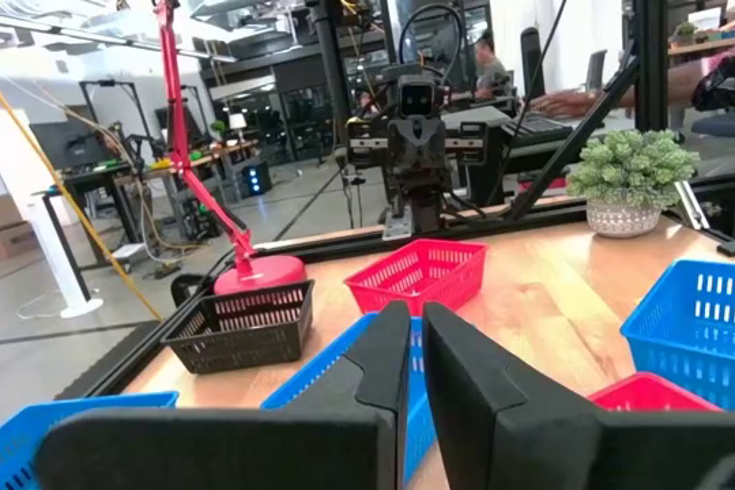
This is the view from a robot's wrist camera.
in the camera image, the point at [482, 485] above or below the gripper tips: below
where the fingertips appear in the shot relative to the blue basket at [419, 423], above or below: above
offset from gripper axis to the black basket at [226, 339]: left by 16.3 cm and down by 19.2 cm
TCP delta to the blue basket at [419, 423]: right by 2.4 cm, down by 16.5 cm and forward by 15.2 cm
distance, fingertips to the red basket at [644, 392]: 23.1 cm
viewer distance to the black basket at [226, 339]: 46.3 cm
